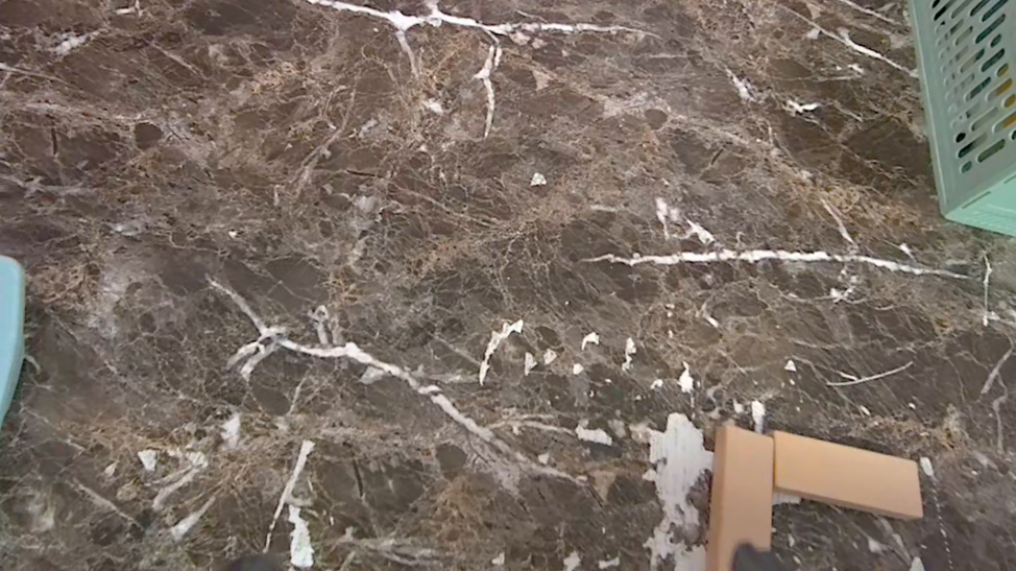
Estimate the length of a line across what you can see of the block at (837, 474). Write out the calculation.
Real size ~ 8.8 cm
Edges: (774, 461), (919, 492)
Size in the image = sqrt((919 - 774)**2 + (492 - 461)**2) = 148 px
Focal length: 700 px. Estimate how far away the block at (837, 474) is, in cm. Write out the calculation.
Depth = focal length * real size / size in the image = 700 * 8.8 / 148 = 41.6 cm
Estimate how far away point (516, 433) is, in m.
0.38
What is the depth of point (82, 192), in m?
0.39
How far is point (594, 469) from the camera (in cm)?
37.9
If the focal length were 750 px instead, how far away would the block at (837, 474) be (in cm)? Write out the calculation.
Depth = focal length * real size / size in the image = 750 * 8.8 / 148 = 44.6 cm
